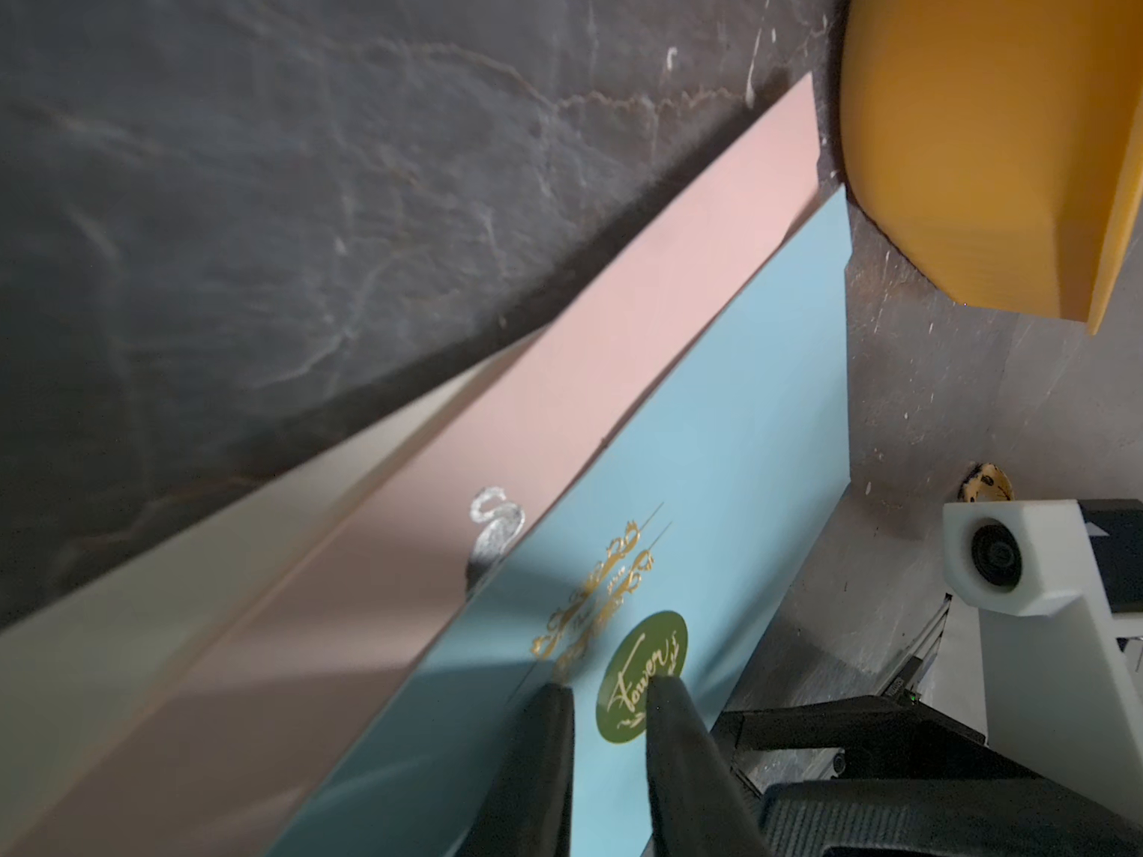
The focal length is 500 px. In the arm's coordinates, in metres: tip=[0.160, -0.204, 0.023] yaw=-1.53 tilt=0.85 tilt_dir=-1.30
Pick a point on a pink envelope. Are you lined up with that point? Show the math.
Pink envelope: at (173, 816)
Going straight down, the gripper lands at: (584, 696)
Offset right in the picture ≈ -0.058 m
Offset up in the picture ≈ 0.023 m, after correcting for the viewing angle (in raw pixels, the point is below the landing spot)
Picture right, in the arm's axes = (cos(yaw), sin(yaw)) = (cos(-1.53), sin(-1.53)) = (0.041, -0.999)
Picture up, in the arm's axes = (-sin(yaw), cos(yaw)) = (0.999, 0.041)
Move = offset right * picture right + offset up * picture up = -0.058 * (0.041, -0.999) + 0.023 * (0.999, 0.041) = (0.021, 0.059) m
Target = tip + move = (0.160, -0.204) + (0.021, 0.059) = (0.181, -0.145) m
Distance to move = sqrt(0.021^2 + 0.059^2) = 0.063 m
Lined up (within 0.02 m)? 0.063 >= 0.02, so no
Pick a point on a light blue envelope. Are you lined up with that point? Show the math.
Light blue envelope: at (688, 522)
Going straight down, the gripper lands at: (584, 696)
Offset right in the picture ≈ 0.034 m
Offset up in the picture ≈ 0.023 m
Picture right, in the arm's axes = (cos(yaw), sin(yaw)) = (cos(-1.53), sin(-1.53)) = (0.041, -0.999)
Picture up, in the arm's axes = (-sin(yaw), cos(yaw)) = (0.999, 0.041)
Move = offset right * picture right + offset up * picture up = 0.034 * (0.041, -0.999) + 0.023 * (0.999, 0.041) = (0.024, -0.033) m
Target = tip + move = (0.160, -0.204) + (0.024, -0.033) = (0.184, -0.237) m
Distance to move = sqrt(0.024^2 + (-0.033)^2) = 0.041 m
Lined up (within 0.02 m)? 0.041 >= 0.02, so no
